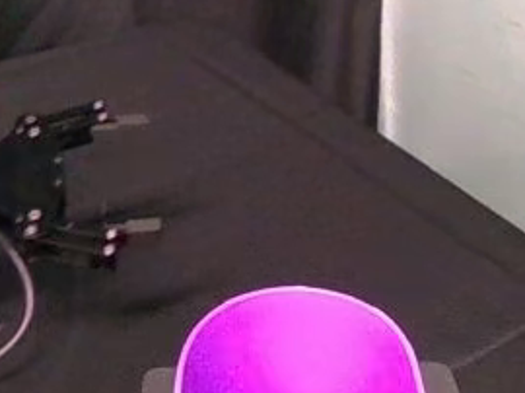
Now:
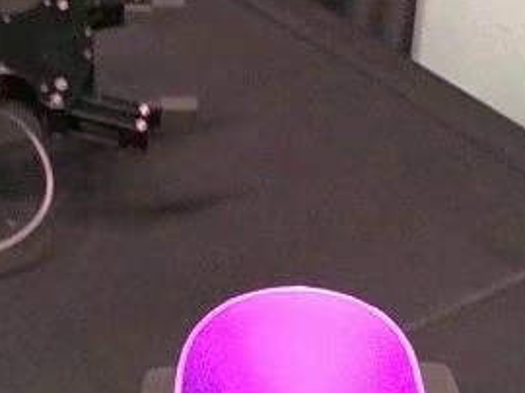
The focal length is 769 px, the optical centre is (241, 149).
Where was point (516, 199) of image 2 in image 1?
[466, 278]
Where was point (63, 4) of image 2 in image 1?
[34, 131]
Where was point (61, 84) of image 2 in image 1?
[35, 214]
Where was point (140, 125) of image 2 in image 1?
[108, 250]
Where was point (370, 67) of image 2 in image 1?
[333, 139]
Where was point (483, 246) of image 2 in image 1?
[434, 329]
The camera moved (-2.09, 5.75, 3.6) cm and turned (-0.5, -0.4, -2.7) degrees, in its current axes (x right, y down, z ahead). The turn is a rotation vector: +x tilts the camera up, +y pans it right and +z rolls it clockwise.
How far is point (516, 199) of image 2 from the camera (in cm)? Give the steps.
Same point in image 1: (466, 278)
Lens distortion: small
Corrected for the turn = (466, 278) rotated by (0.5, 0.4, 2.7) degrees = (465, 282)
Disparity in y = 282 − 199 = 83 px
Pixels from centre = 282 − 149 = 133 px
Depth = (focal length × move down − pixels from centre × move ahead) / disparity = (769 × 5.75 − 133 × 3.6) / 83 = (4421.75 − 478.8) / 83 = 3942.95 / 83 = 47.5 cm
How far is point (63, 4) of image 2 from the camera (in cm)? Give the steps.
Same point in image 1: (34, 131)
Lens distortion: small
Corrected for the turn = (34, 131) rotated by (0.5, 0.4, 2.7) degrees = (41, 115)
Disparity in y = 115 − 4 = 111 px
Pixels from centre = 115 − 149 = -34 px
Depth = (focal length × move down − pixels from centre × move ahead) / disparity = (769 × 5.75 − (-34) × 3.6) / 111 = (4421.75 − (-122.4)) / 111 = 4544.15 / 111 = 40.9 cm
